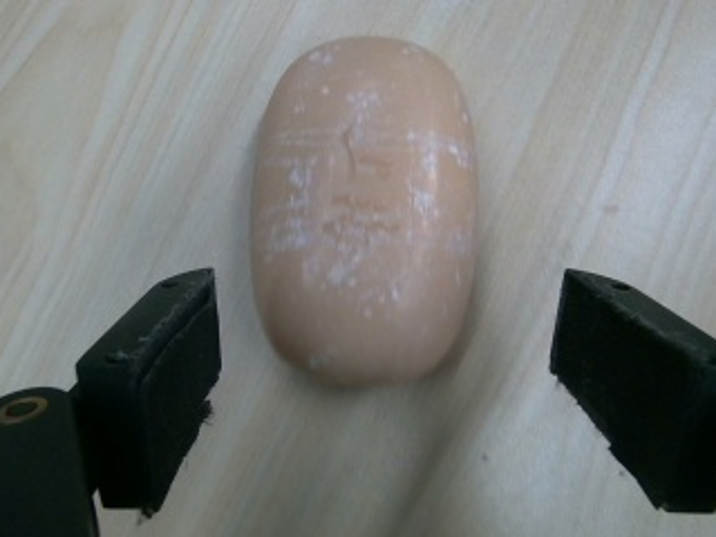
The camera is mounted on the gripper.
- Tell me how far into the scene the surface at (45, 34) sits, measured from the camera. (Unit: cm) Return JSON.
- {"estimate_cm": 15.3}
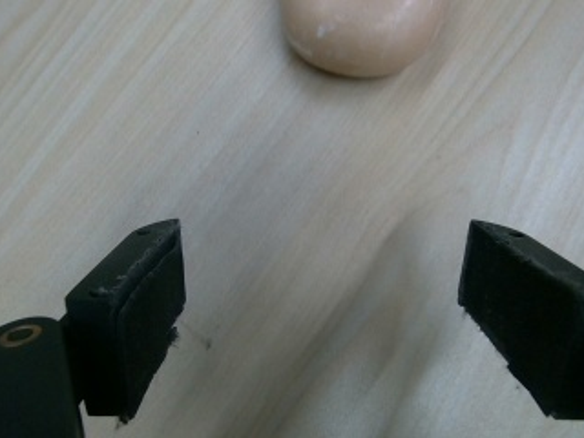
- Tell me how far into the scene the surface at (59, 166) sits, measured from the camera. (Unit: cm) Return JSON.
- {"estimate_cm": 14.4}
